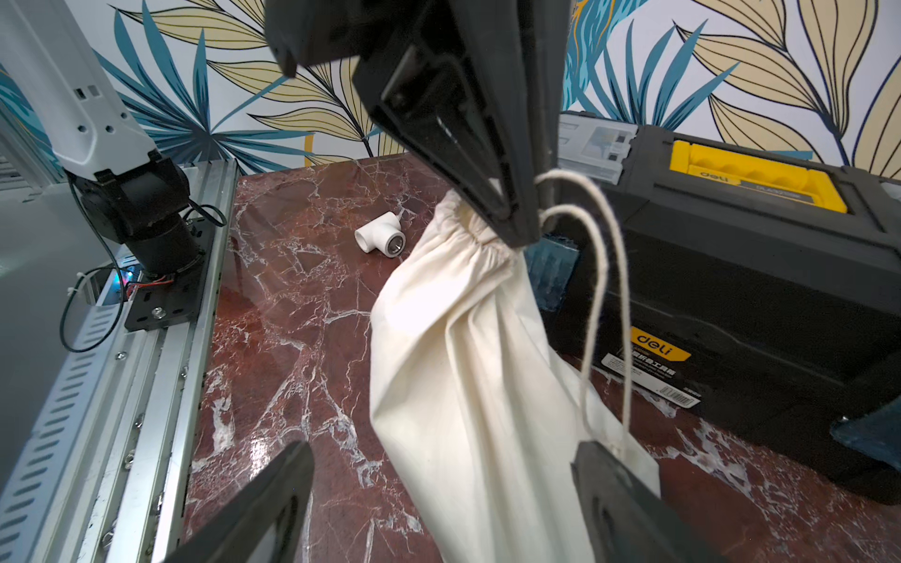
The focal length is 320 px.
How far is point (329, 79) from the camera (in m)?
0.62
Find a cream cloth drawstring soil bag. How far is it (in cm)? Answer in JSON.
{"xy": [473, 391], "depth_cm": 12.6}
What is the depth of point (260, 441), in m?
0.29
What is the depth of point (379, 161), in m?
0.66
